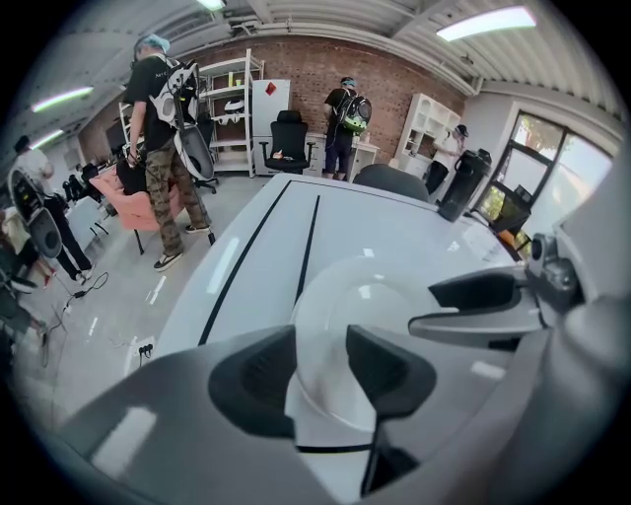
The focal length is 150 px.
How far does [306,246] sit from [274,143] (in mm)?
2168

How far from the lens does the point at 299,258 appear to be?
0.608ft

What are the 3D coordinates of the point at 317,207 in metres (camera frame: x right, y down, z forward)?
(-0.004, -0.084, 0.276)

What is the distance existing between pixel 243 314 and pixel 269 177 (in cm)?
266.6

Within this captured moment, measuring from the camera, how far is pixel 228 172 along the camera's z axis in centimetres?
236.1

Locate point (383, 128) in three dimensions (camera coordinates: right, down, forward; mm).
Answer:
(1151, -2264, 2156)

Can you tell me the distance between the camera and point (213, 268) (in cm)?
15.5

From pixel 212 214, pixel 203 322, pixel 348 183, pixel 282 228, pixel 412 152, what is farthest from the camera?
pixel 412 152

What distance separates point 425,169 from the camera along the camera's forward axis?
207.3 centimetres

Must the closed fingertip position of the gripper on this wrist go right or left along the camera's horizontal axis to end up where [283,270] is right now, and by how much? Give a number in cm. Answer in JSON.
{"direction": "left", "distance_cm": 5.1}

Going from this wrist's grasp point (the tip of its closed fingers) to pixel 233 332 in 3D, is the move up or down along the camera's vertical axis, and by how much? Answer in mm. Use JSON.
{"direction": "down", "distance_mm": 21}

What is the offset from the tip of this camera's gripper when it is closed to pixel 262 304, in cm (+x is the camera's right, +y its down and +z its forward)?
(-6.5, -0.1, 2.9)

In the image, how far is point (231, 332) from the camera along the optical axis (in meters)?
0.11

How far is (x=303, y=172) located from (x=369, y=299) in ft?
8.54

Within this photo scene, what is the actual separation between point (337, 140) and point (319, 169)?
67.9 centimetres

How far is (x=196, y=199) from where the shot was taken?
1053 millimetres

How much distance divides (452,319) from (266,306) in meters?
0.16

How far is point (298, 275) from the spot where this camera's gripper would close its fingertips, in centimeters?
7.2

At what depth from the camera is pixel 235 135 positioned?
6.746ft

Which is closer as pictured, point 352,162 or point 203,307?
point 203,307

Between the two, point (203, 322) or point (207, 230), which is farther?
point (207, 230)

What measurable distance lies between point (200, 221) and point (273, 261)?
149.5 cm

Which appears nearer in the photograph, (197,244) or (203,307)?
(203,307)

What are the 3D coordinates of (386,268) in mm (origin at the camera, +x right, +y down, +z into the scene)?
(63, 16, 134)

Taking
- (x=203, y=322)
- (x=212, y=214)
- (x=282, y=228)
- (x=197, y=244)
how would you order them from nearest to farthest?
1. (x=203, y=322)
2. (x=282, y=228)
3. (x=197, y=244)
4. (x=212, y=214)

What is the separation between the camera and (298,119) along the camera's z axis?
1.62 meters

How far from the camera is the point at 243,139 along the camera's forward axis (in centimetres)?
201.1
